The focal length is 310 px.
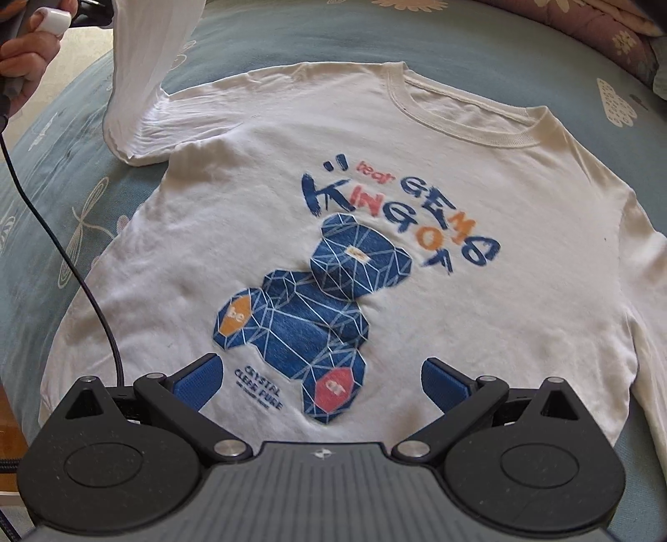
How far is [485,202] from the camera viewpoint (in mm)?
193

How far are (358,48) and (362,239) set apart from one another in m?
0.29

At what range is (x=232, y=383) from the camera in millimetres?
180

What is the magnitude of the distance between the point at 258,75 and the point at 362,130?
171mm

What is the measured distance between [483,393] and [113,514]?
3.72 inches

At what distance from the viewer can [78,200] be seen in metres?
0.29

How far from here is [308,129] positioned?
9.86 inches

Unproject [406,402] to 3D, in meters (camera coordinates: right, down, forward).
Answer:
(0.045, 0.064, 0.158)

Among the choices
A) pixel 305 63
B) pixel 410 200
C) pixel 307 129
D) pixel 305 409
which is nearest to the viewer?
pixel 305 409

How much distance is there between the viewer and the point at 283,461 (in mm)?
55

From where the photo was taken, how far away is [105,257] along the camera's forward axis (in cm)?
23.7

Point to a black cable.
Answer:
(84, 284)

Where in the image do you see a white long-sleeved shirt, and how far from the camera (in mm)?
[417, 175], 212 mm

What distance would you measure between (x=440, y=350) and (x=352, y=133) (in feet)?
0.61

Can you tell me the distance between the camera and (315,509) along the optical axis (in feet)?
0.14

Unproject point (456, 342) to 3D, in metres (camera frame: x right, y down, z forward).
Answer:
(0.076, 0.032, 0.164)

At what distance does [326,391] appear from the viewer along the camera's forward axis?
168 millimetres

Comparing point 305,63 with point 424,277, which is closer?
point 424,277

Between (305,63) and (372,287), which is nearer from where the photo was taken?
(372,287)
